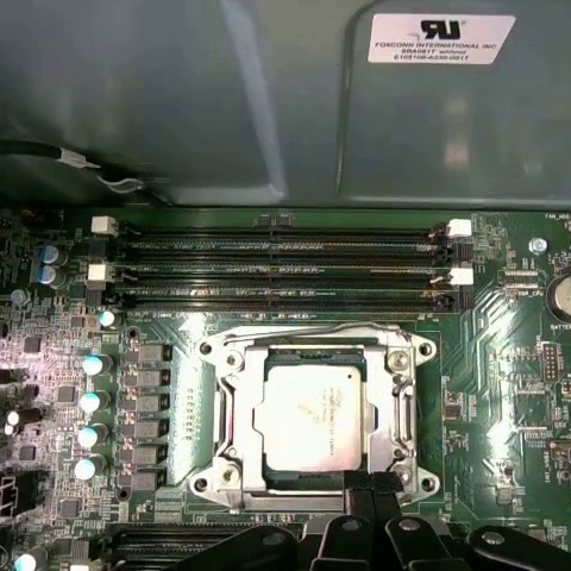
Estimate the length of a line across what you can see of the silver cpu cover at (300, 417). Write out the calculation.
Real size ~ 8.2 cm
Opposite edges: (215, 420), (415, 415)
Size in pixels = sqrt((415 - 215)**2 + (420 - 415)**2) = 200 px
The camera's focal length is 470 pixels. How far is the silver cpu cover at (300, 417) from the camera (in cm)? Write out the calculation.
Distance from the camera = focal length * real size / size in pixels = 470 * 8.2 / 200 = 19.3 cm
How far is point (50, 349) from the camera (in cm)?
20.1
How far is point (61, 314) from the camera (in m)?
0.203
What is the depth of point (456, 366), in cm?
20.3
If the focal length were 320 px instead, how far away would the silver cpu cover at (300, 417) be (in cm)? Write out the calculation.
Distance from the camera = focal length * real size / size in pixels = 320 * 8.2 / 200 = 13.1 cm
